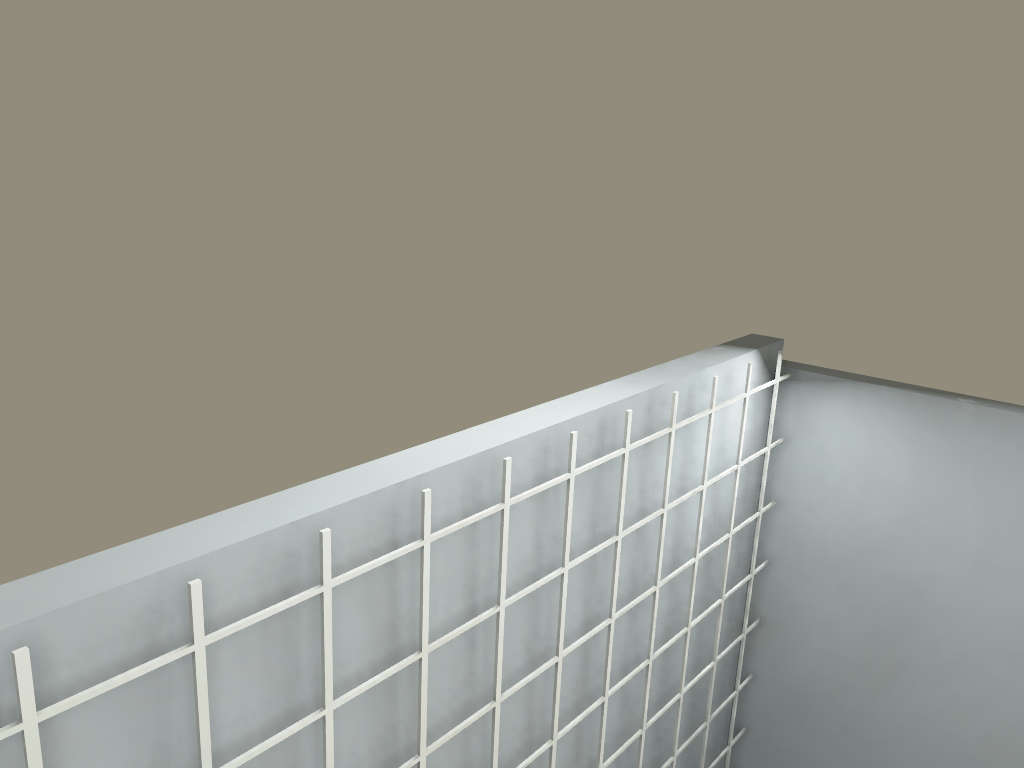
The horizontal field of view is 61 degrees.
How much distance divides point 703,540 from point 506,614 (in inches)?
24.21

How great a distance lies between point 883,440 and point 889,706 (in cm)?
55.4

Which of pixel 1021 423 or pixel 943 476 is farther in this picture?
pixel 943 476

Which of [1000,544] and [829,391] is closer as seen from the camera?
[1000,544]

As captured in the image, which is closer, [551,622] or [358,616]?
[358,616]

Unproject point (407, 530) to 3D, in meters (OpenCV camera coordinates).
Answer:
(-0.119, 0.167, 0.998)

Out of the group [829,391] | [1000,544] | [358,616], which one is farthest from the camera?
[829,391]

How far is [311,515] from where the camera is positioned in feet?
2.882

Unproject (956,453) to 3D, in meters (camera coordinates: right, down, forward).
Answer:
(0.814, 0.127, 1.603)

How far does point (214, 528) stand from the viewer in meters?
0.839

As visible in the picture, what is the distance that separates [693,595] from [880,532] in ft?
1.388

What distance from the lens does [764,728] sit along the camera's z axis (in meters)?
1.965

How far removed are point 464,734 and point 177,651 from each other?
54.4cm

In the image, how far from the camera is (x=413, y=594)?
3.377ft

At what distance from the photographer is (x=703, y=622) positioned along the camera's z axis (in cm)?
176.7

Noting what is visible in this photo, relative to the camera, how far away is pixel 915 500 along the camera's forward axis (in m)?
1.665

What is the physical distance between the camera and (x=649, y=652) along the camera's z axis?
1496 millimetres

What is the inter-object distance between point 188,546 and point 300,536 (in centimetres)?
11.2

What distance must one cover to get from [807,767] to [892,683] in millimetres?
307

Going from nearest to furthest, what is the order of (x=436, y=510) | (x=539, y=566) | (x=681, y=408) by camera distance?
(x=436, y=510) → (x=539, y=566) → (x=681, y=408)

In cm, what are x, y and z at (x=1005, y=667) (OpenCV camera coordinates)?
(91.3, 52.4, 161.8)

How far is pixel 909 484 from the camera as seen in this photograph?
166.6 cm

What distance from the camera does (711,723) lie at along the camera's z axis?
192.5 centimetres
